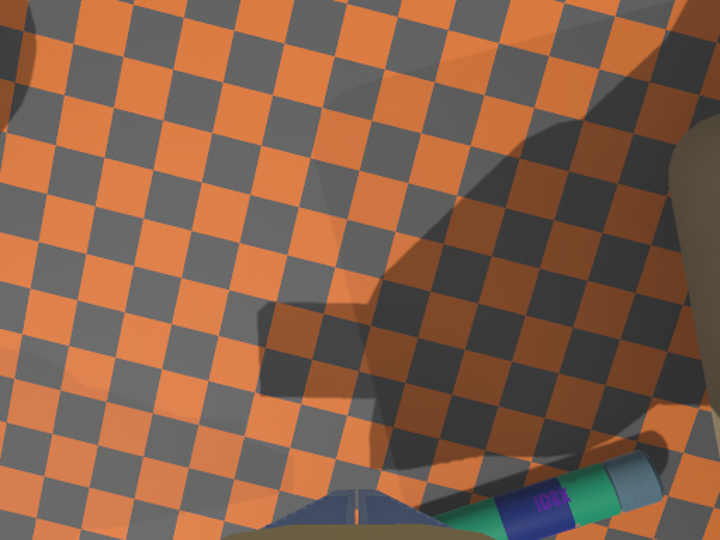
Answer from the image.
Do you need to move left to be aligned with point 684,106?
No
Do you need to move left to be aligned with the pen at 564,501?
No
Do you need to move left to be aligned with point 478,515?
No
Do you need to move left to be aligned with point 518,55?
No
What is the remaining forward travel for the fingers to reach point 518,55 (cm)? Just the number.
1.0
